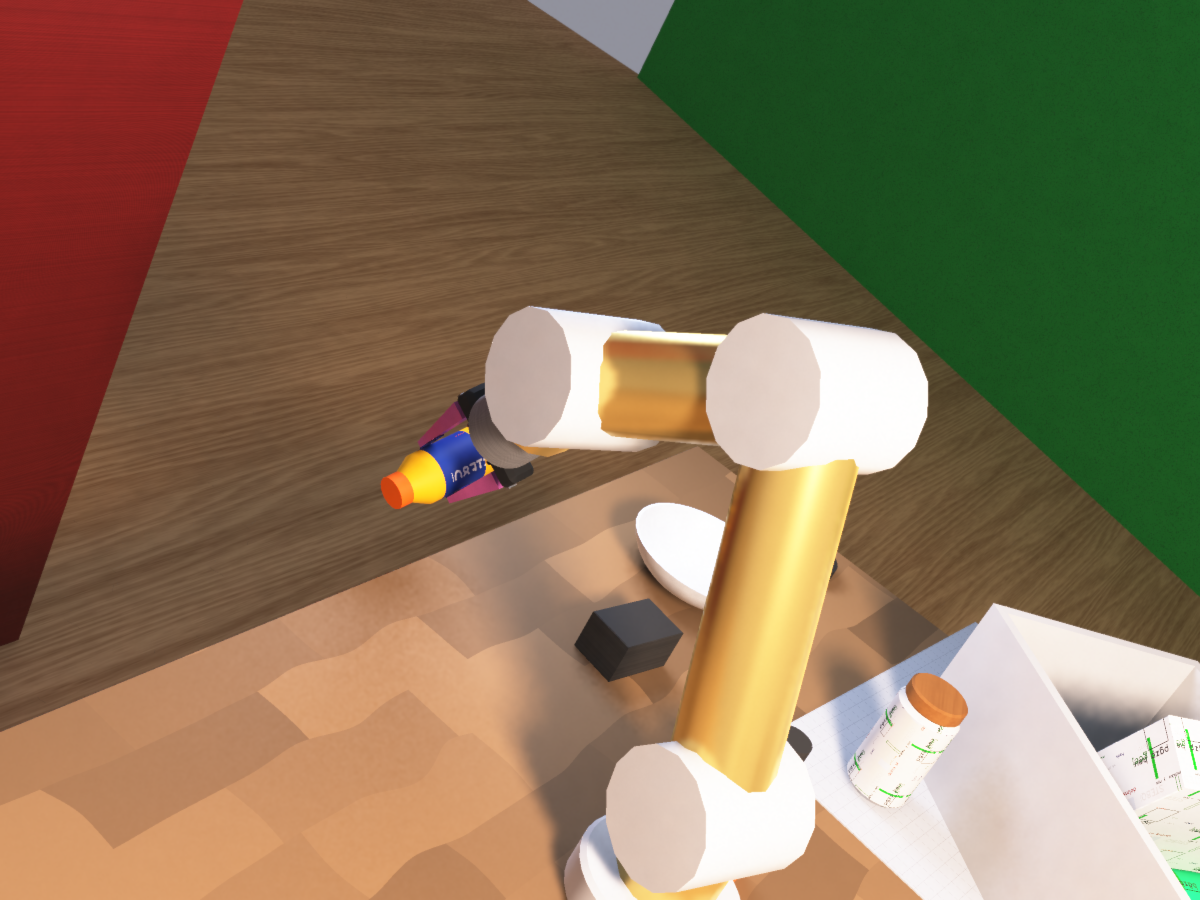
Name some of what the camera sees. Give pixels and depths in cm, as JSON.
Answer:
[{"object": "jar", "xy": [907, 740], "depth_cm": 133.3}, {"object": "block", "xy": [628, 639], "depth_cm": 133.8}]

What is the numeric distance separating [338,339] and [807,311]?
2024mm

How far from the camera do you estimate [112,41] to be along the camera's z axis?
1613 mm

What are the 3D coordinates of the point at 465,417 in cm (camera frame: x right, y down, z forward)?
(-11.2, -2.7, 126.4)

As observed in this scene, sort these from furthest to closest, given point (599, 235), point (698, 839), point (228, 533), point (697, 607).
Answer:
point (599, 235) → point (228, 533) → point (697, 607) → point (698, 839)

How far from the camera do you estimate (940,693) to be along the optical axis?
1.34 metres

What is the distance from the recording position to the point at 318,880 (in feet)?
3.32

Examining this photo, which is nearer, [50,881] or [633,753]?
[50,881]

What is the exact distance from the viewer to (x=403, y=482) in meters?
1.31

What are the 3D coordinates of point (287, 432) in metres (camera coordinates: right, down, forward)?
(-0.603, -0.034, 2.937)

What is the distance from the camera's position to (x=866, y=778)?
136.2 cm

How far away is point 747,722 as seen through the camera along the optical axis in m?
1.03

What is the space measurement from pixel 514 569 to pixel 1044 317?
3.76 m

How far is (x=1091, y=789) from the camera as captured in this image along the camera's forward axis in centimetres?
124.6

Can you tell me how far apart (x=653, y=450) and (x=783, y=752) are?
250.5cm

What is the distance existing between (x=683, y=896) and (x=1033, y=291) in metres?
4.12

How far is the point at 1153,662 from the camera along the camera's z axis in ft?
4.89

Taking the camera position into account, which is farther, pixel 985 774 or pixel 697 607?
pixel 697 607
